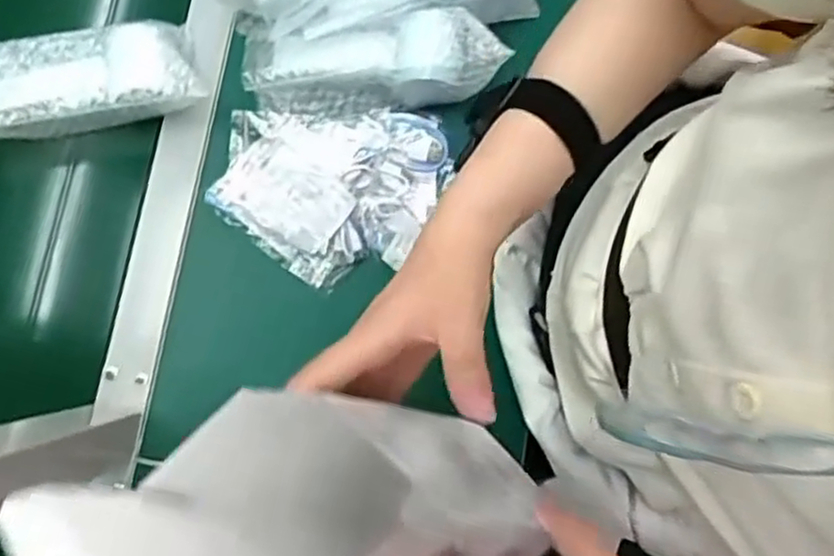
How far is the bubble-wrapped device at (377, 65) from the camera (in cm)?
57.6
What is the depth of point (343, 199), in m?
0.56
